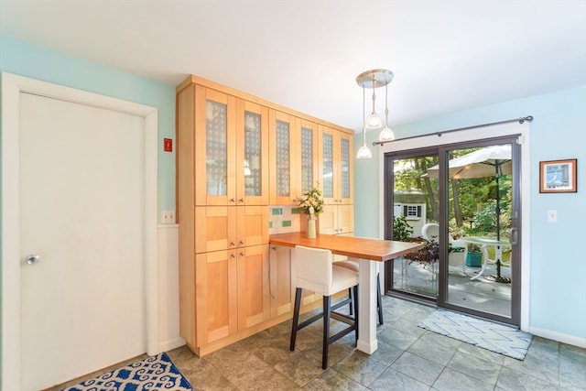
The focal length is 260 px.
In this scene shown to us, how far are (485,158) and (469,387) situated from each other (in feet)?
7.79

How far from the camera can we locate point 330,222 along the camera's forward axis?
3.63 metres

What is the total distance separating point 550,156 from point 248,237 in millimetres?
3105

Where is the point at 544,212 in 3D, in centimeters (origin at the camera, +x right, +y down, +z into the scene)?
(252, 17, 264)

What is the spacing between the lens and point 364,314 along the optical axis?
2.32 metres

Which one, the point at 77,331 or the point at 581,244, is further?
the point at 581,244

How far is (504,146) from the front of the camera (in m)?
2.93

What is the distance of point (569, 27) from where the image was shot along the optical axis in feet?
5.39

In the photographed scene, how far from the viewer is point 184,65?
2119mm

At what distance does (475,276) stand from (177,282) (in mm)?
3589

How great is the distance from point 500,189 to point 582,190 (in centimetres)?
64

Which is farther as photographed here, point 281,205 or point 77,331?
point 281,205

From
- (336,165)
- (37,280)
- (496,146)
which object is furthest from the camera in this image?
(336,165)

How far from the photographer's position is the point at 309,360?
2.23 meters

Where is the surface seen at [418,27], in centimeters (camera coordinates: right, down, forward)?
(78, -105, 164)

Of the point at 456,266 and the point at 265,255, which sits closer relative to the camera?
the point at 265,255

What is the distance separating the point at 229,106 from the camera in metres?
2.53

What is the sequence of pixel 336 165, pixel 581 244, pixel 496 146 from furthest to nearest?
pixel 336 165 > pixel 496 146 > pixel 581 244

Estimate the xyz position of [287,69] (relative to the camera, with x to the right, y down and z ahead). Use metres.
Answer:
(-0.04, -1.04, 2.17)

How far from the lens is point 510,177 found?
9.53 feet

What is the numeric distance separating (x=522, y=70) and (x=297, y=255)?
96.5 inches

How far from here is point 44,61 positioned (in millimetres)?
1902

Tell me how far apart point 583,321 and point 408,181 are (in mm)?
2154
